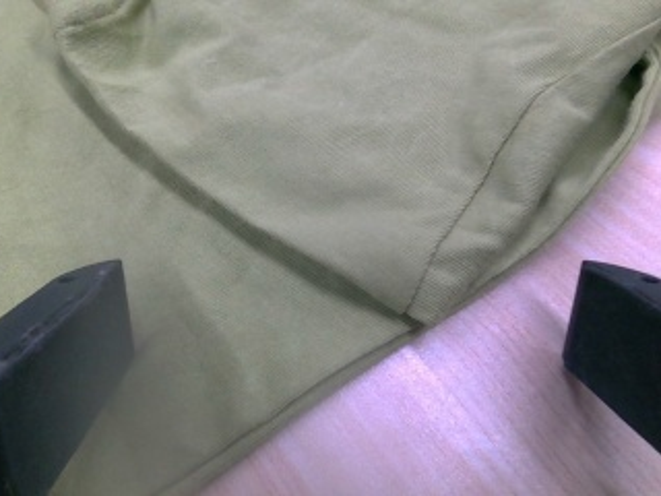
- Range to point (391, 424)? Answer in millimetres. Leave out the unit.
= 93
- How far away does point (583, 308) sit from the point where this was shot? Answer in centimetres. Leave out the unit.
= 8.4
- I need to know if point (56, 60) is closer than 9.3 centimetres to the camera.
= no
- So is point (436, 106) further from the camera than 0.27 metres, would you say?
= no
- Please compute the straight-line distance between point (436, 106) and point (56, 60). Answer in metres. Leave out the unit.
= 0.117
